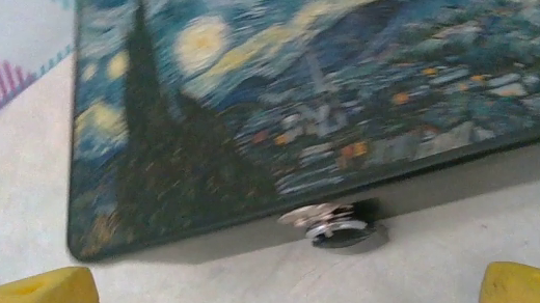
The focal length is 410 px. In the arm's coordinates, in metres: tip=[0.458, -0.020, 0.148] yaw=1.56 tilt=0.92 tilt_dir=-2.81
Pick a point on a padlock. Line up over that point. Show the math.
Padlock: at (332, 225)
Where the gripper would land: (394, 291)
Gap right in the image ≈ -0.012 m
Gap up in the image ≈ 0.026 m
Image right, in the arm's axes = (cos(yaw), sin(yaw)) = (cos(1.56), sin(1.56)) = (0.011, 1.000)
Image up, in the arm's axes = (-sin(yaw), cos(yaw)) = (-1.000, 0.011)
Move = gap right × image right + gap up × image up = -0.012 × (0.011, 1.000) + 0.026 × (-1.000, 0.011) = (-0.026, -0.012) m
New position = tip + move = (0.458, -0.020) + (-0.026, -0.012) = (0.432, -0.032) m
Distance to move = √((-0.026)² + (-0.012)²) = 0.029 m
Lined up to begin with (within 0.02 m)? 0.029 ≥ 0.02, so no
